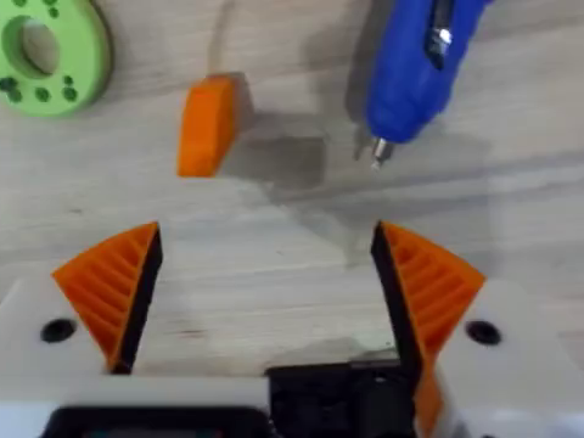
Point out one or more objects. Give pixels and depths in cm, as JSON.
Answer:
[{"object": "worktop", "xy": [267, 196], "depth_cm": 32.6}, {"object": "screwdriver", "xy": [415, 66], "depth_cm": 24.5}]

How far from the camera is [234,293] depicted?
364 millimetres

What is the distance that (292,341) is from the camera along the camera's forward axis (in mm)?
382

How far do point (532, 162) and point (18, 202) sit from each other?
0.38 meters

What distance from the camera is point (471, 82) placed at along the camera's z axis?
0.29 metres

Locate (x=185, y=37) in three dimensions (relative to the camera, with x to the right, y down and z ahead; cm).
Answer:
(-6.9, -11.8, 28.1)

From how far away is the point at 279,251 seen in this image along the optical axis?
345 millimetres

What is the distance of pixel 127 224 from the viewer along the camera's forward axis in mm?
340

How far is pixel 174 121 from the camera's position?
0.30m

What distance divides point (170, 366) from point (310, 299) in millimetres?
147

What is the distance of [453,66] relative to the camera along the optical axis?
0.818ft

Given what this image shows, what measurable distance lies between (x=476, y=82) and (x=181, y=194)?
213mm

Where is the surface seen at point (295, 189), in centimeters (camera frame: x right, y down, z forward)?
(0.2, -2.2, 32.3)

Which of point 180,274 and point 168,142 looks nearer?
point 168,142

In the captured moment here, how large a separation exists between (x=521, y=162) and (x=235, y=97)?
197 mm

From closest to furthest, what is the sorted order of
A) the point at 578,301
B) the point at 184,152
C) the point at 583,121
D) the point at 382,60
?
1. the point at 184,152
2. the point at 382,60
3. the point at 583,121
4. the point at 578,301

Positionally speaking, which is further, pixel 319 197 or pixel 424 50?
pixel 319 197

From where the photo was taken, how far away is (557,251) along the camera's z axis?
1.109ft
